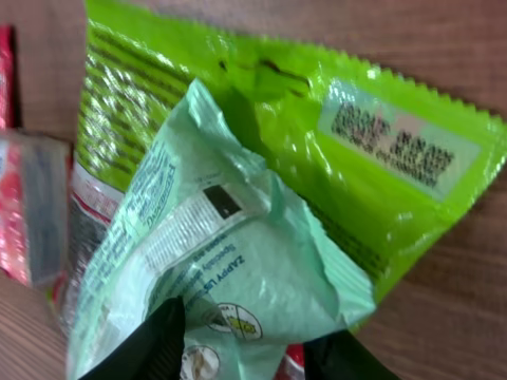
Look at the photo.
Work out how the tool tip must move in its own frame to touch the green bag located at (390, 153).
1: left: 1.6 in / down: 1.6 in / forward: 0.6 in 2: right: 1.6 in / down: 1.6 in / forward: 0.6 in 3: right: 1.6 in / up: 1.6 in / forward: 0.6 in 4: left: 1.6 in / up: 1.6 in / forward: 0.6 in
Answer: 3: right: 1.6 in / up: 1.6 in / forward: 0.6 in
State whether the packet located at (19, 162) appears left or right of the gripper.
1: right 2: left
Answer: 2: left
Gripper-frame vertical error to the packet located at (19, 162)? Give it in inches.
Answer: up: 0.7 in
What is the depth gap between the gripper fingertips and the packet located at (19, 162), along the approach direction only?
1: 1.4 in 2: 11.7 in 3: 5.8 in 4: 2.9 in
Answer: 4: 2.9 in
